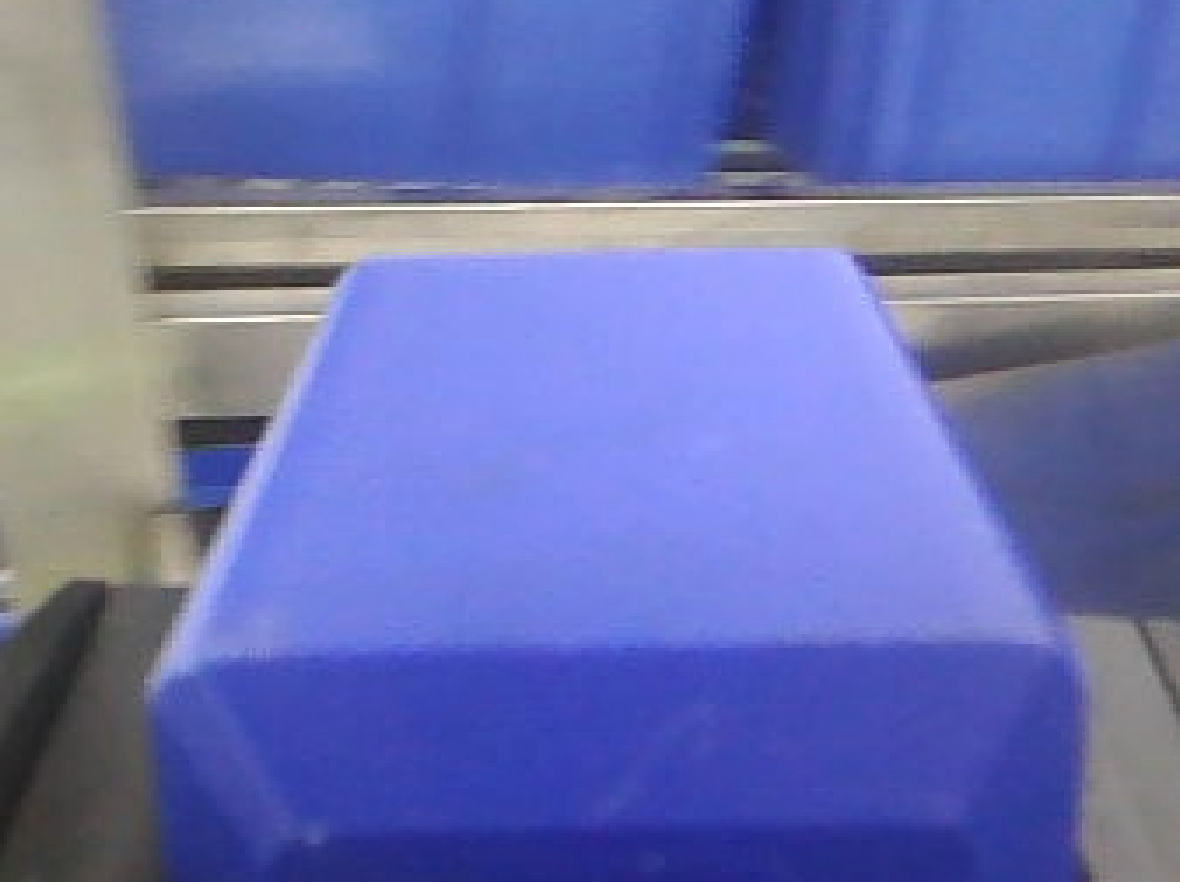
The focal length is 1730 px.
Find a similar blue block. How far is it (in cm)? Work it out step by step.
Position in the image: (621, 705)
Edges: (162, 757), (1080, 757)
Span in pixels = 1080 - 162 = 918 px
True span: about 4.1 cm
Depth = focal length * true span / span in pixels = 1730 * 4.1 / 918 = 7.7 cm
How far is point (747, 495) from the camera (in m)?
0.09
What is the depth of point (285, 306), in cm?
62.5
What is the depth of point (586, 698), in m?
0.08
